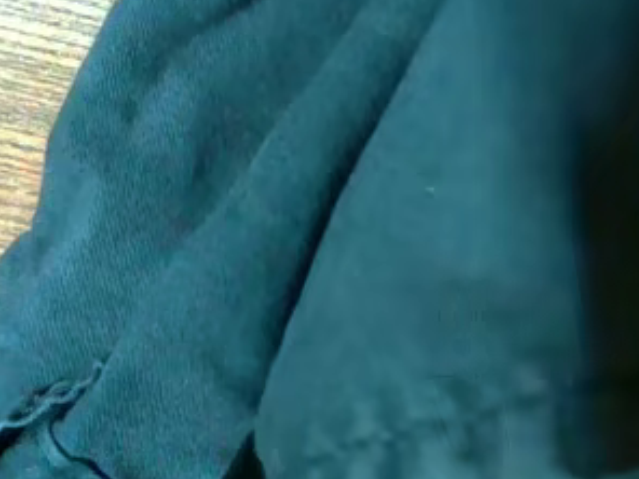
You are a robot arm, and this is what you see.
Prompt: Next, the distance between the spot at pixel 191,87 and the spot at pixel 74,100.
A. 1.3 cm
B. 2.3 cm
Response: B.

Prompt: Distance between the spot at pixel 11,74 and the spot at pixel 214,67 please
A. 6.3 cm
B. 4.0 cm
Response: B.

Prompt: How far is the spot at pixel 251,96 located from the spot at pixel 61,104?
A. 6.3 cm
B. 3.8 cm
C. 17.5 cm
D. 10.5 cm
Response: B.

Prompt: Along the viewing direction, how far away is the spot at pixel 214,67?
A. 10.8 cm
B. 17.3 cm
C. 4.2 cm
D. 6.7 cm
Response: A.

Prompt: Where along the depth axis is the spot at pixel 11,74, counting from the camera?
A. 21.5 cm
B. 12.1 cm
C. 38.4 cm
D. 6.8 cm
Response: B.

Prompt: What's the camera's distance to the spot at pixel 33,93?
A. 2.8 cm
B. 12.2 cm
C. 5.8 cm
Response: B.

